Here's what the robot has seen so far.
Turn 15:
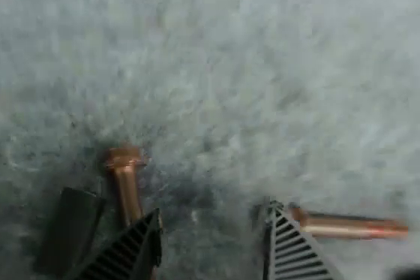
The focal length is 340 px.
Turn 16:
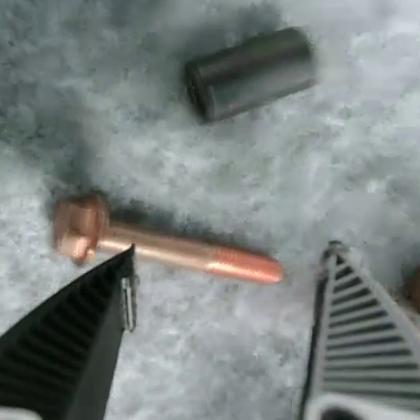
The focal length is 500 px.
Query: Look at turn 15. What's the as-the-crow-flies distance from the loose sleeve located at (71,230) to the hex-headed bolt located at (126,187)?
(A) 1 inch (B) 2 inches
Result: (A) 1 inch
